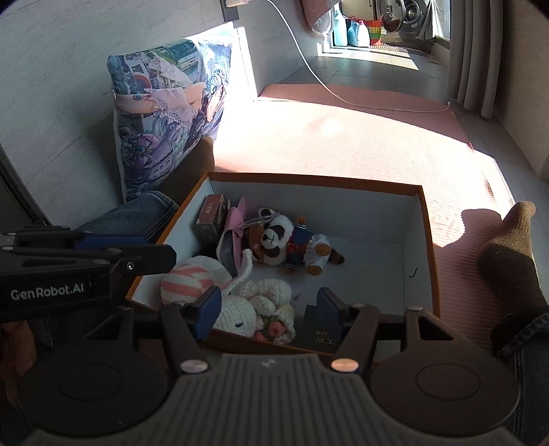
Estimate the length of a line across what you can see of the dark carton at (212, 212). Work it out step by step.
Actual size: about 7.4 cm
Opposite edges: (203, 244), (218, 193)
Apparent size = sqrt((218 - 203)^2 + (244 - 193)^2) = 53 px
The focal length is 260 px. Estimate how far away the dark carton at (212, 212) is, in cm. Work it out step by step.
Distance = focal length * actual size / apparent size = 260 * 7.4 / 53 = 36.3 cm
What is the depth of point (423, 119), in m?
0.625
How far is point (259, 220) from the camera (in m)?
0.350
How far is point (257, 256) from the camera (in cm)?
36.5
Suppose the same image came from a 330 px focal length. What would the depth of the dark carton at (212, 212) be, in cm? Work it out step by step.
Distance = focal length * actual size / apparent size = 330 * 7.4 / 53 = 46.1 cm
